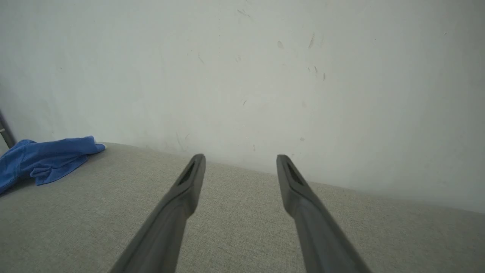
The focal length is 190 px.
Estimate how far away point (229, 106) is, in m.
0.49
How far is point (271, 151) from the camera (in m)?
0.51
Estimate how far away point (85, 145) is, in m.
0.43
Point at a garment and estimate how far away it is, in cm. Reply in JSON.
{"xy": [41, 159], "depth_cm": 36.3}
